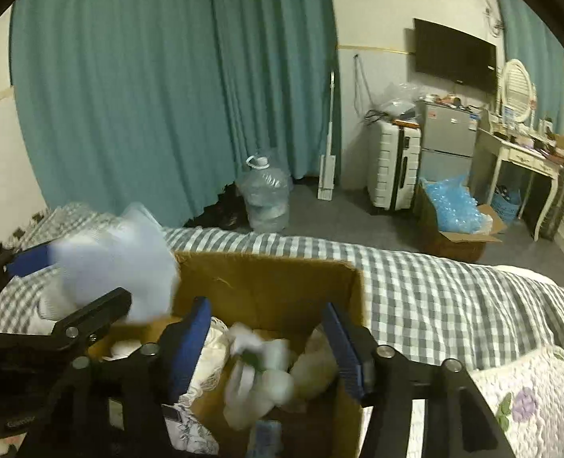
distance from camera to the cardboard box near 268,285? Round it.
0.18 m
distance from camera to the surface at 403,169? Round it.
1.38 m
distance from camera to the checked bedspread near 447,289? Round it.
0.25 m
